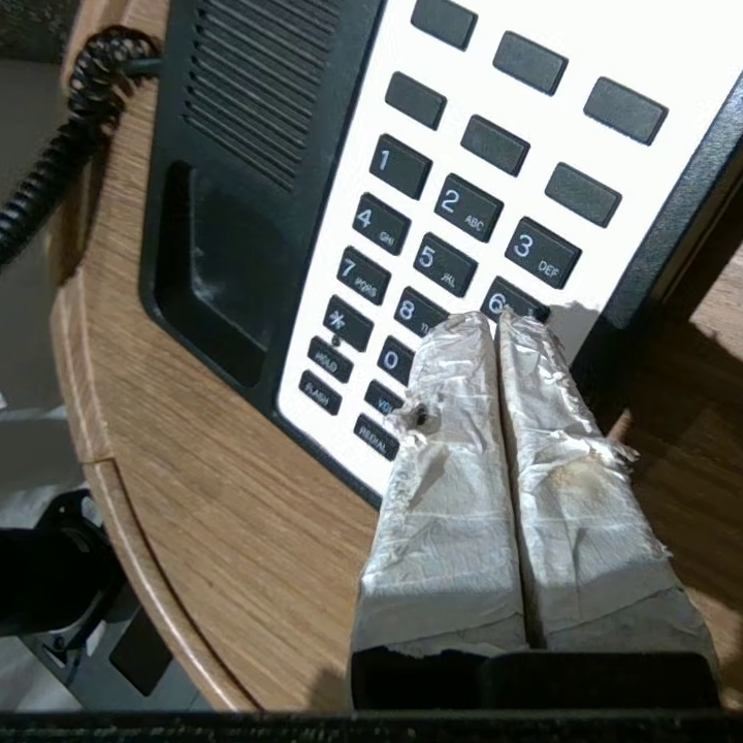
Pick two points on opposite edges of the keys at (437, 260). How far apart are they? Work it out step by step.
Actual size: about 1.5 cm
Endpoints: (419, 249), (469, 281)
Size in pixels = sqrt((469 - 419)^2 + (281 - 249)^2) = 59 px
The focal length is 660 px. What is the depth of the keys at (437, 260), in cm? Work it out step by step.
Depth = focal length * actual size / size in pixels = 660 * 1.5 / 59 = 16.8 cm
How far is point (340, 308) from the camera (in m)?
0.175
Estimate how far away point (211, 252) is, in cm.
21.5
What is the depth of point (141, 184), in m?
0.262
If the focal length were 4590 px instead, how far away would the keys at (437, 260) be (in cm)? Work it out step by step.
Depth = focal length * actual size / size in pixels = 4590 * 1.5 / 59 = 116.7 cm
